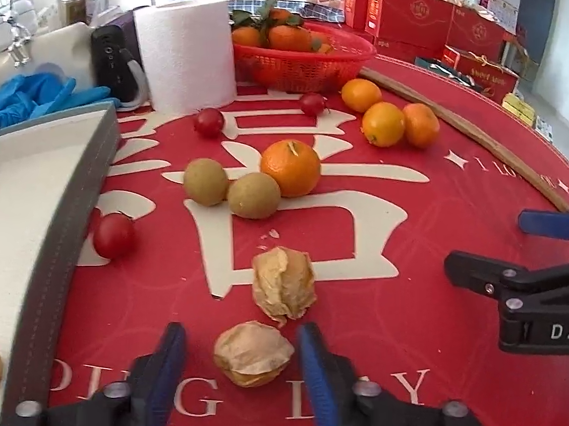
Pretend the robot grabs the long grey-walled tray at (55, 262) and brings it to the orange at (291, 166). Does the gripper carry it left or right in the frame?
Right

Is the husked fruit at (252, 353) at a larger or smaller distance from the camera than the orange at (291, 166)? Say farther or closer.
Closer

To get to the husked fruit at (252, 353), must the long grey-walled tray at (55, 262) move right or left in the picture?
Right

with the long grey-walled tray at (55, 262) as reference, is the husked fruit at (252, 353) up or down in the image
Down

